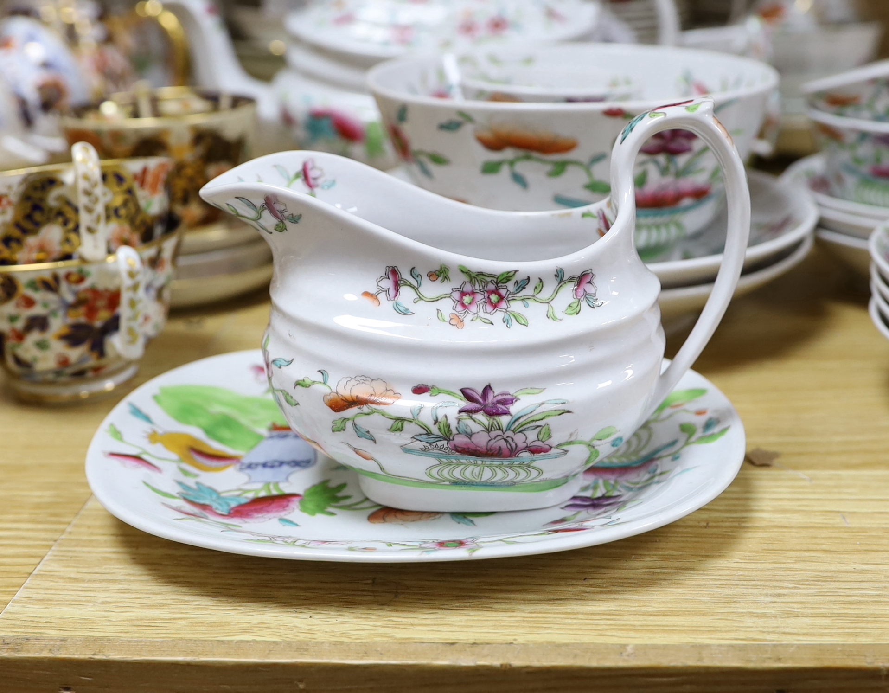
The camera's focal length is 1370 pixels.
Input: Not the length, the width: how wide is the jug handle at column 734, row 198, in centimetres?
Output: 4 centimetres
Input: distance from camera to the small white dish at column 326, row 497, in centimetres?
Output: 43 centimetres
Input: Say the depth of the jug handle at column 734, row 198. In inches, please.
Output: 16 inches
